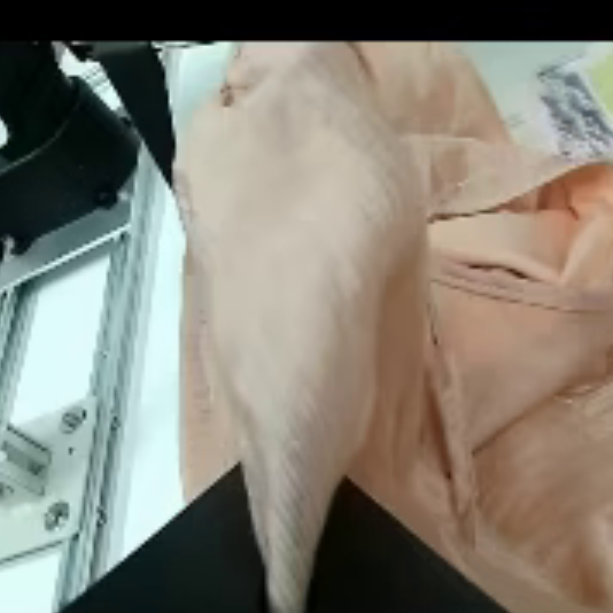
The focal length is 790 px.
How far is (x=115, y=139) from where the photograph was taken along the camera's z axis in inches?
28.57

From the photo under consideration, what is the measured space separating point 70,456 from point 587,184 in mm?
369

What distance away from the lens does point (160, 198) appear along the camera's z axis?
0.690 meters

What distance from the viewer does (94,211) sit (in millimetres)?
726

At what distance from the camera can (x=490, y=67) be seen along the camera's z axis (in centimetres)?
54.7

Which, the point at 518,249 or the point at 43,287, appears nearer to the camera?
the point at 518,249

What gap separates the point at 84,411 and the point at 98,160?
26.2 cm

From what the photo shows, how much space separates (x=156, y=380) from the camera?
21.48 inches

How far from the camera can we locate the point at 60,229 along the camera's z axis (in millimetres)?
738

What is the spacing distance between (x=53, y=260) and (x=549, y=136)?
44.1 cm

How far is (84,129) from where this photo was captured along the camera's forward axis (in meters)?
0.698

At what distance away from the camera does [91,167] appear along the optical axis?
70.9 cm

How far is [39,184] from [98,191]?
0.166ft

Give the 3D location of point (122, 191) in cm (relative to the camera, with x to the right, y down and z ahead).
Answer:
(-16.8, -10.5, 72.5)

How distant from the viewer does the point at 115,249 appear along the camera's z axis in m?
0.675

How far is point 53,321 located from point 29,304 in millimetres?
55

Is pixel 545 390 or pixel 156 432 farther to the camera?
pixel 156 432

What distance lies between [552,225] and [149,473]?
0.924 feet

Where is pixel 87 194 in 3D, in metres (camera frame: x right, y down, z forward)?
(-0.198, -0.101, 0.719)

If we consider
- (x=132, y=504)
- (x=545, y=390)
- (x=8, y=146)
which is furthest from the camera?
(x=8, y=146)

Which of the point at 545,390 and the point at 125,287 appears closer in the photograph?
the point at 545,390

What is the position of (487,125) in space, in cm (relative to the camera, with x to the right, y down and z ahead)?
(10.9, -10.9, 49.4)

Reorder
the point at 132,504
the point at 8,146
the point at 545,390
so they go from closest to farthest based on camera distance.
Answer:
the point at 545,390 → the point at 132,504 → the point at 8,146
